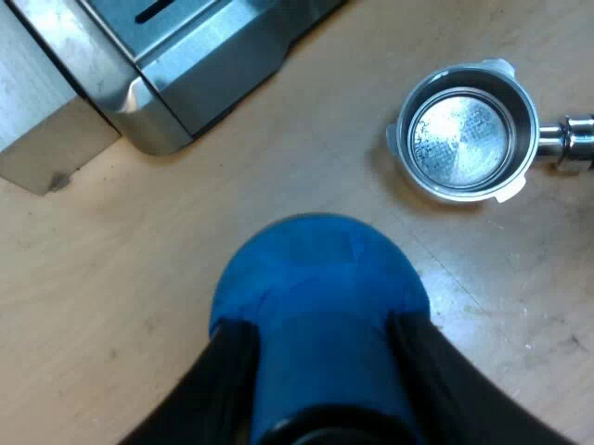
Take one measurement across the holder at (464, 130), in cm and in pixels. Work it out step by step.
Actual size ~ 6.1 cm
Opposite edges: (461, 64), (517, 193)
Size in the image = sqrt((517 - 461)**2 + (193 - 64)**2) = 141 px
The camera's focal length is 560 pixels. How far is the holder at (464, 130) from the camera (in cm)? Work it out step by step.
Depth = focal length * actual size / size in the image = 560 * 6.1 / 141 = 24.2 cm
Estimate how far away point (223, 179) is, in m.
0.28
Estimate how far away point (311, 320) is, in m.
0.10
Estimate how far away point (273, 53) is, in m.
0.27
